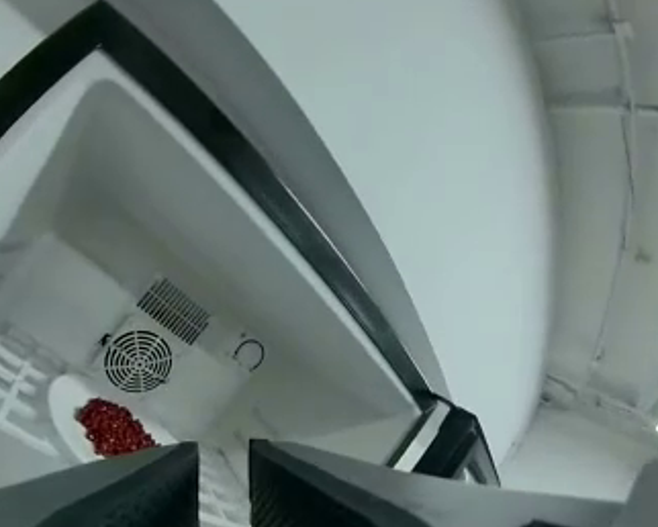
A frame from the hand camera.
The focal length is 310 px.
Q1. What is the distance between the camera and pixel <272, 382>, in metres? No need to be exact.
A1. I'd estimate 0.39 metres.

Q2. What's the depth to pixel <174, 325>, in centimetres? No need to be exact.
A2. 32 centimetres.

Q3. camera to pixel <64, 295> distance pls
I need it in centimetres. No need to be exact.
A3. The depth is 23 centimetres.

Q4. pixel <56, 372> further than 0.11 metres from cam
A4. yes

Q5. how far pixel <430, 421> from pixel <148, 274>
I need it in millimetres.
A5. 329 millimetres

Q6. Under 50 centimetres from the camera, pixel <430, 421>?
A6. yes

